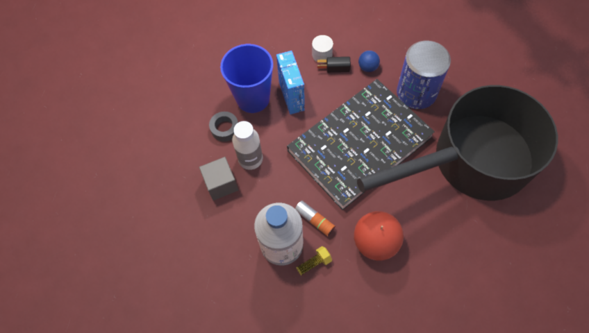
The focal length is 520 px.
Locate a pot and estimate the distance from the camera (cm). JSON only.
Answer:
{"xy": [488, 143], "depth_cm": 90.3}

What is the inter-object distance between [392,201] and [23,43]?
2.590ft

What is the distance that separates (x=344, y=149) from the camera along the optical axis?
2.909 ft

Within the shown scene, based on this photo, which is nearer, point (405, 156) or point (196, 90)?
point (405, 156)

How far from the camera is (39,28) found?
1.047 m

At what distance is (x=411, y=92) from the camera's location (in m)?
0.898

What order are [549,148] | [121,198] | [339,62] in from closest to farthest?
1. [549,148]
2. [121,198]
3. [339,62]

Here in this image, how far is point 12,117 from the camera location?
3.147ft

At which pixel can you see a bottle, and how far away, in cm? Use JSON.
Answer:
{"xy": [279, 233], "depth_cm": 72.6}

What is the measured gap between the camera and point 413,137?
0.893 m

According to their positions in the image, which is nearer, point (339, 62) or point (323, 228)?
point (323, 228)

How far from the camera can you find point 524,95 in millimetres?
840

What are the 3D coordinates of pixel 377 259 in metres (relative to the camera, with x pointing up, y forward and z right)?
(-0.142, 0.788, 0.127)

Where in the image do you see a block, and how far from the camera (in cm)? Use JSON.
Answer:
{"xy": [219, 178], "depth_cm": 84.3}

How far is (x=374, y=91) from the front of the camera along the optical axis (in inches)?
36.80

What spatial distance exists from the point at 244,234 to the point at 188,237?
9.3 cm

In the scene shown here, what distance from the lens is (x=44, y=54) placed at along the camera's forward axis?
1019mm

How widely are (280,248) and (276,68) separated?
0.396 metres

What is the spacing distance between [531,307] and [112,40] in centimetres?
89.7

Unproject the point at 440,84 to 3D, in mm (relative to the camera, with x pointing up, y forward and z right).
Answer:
(140, 886, 251)

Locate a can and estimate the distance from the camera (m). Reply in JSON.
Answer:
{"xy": [423, 74], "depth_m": 0.844}
